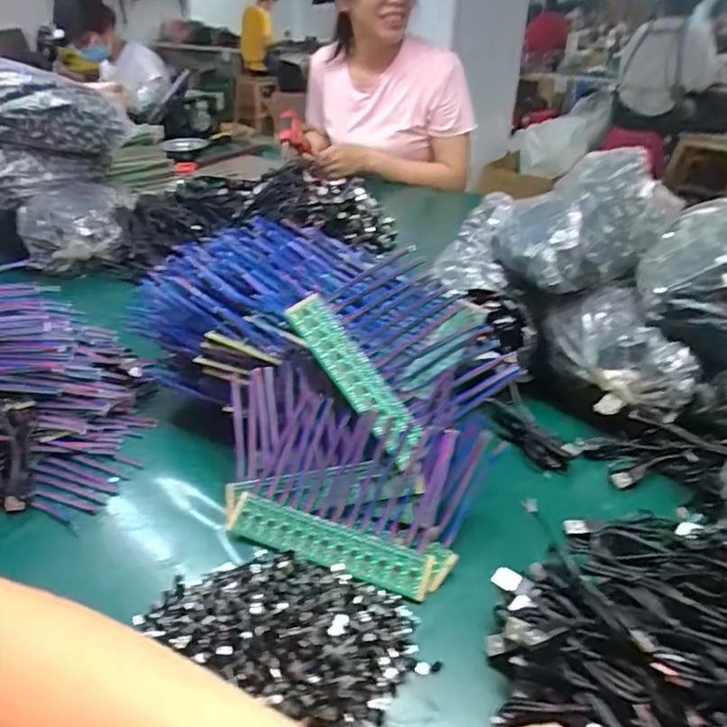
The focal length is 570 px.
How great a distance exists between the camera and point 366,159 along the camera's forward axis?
1.260m

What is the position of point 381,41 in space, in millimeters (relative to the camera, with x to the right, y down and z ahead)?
(36, -655, 1164)

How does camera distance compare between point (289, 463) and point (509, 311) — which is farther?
point (509, 311)

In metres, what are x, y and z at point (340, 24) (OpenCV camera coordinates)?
(-0.046, -0.683, 1.155)

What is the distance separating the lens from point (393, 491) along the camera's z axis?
1.488ft

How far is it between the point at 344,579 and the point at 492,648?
113mm

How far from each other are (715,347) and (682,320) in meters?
0.039

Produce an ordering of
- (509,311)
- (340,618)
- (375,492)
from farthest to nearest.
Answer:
(509,311) > (375,492) > (340,618)

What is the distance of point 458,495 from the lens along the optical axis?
17.76 inches

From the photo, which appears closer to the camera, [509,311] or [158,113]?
[509,311]

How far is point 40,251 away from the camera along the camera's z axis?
0.897 m

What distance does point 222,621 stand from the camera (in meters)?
0.388

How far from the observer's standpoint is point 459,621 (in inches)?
15.86

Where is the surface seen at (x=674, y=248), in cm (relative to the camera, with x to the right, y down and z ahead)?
(31.0, -11.5, 57.2)

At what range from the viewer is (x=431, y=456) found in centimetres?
45.9

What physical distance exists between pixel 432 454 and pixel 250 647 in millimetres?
192

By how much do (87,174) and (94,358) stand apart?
537mm

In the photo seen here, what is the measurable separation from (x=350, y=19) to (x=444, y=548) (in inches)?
42.67

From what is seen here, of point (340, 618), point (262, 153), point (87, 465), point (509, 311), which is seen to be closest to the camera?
point (340, 618)

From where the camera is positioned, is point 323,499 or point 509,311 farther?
point 509,311

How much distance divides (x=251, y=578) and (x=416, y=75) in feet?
3.541

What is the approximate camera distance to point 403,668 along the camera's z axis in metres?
0.373

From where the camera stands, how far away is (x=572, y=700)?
331mm
